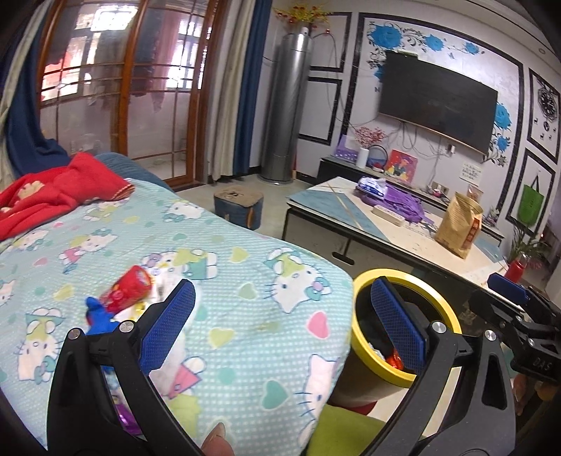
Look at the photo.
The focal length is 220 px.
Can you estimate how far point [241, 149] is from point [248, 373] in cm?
approximately 219 centimetres
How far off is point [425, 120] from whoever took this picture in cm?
approximately 156 centimetres
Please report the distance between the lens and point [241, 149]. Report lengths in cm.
approximately 212 centimetres
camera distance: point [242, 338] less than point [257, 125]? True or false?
true
